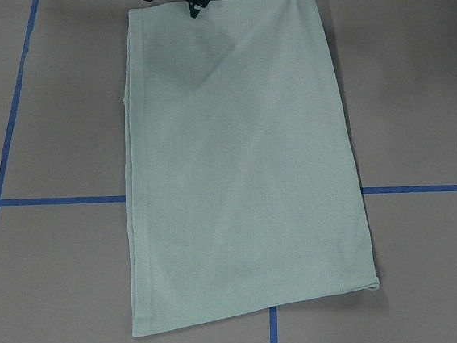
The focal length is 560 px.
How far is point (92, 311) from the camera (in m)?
0.756
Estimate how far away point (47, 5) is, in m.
0.961
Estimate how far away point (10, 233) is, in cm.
79.6
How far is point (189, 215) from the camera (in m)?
0.809
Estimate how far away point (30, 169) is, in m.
0.840
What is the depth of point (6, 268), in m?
0.776
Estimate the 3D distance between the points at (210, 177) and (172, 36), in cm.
26.3
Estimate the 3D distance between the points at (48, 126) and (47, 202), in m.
0.123
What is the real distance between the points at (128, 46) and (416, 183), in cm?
52.0
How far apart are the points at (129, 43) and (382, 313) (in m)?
0.585
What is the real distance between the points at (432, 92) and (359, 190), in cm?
21.7
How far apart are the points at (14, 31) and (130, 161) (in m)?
0.322
